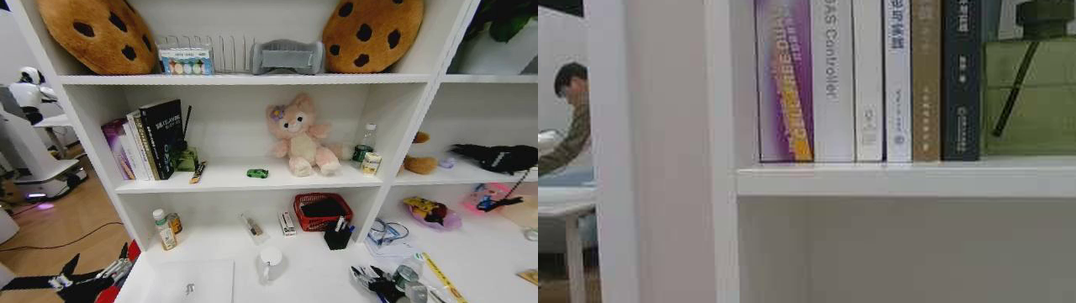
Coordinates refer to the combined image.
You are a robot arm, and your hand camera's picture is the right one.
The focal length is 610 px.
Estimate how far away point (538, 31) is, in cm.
521.6
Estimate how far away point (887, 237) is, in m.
0.64
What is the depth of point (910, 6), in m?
0.42
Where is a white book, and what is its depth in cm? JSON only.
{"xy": [831, 43], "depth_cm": 44.9}
